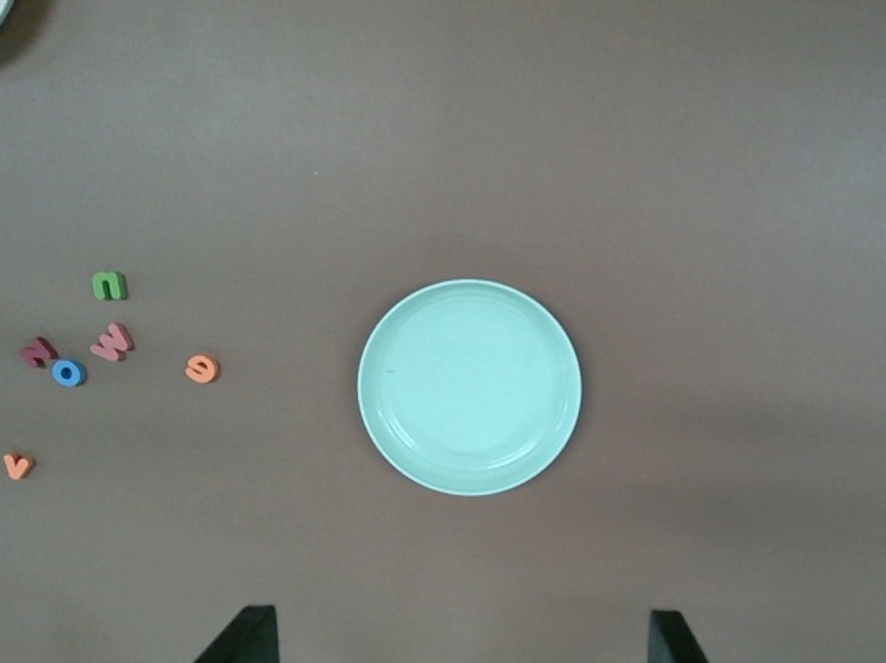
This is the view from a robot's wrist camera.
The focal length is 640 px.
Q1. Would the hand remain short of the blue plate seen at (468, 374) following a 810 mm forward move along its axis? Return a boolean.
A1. False

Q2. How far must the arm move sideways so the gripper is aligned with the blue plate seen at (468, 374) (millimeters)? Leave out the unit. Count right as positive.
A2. -24

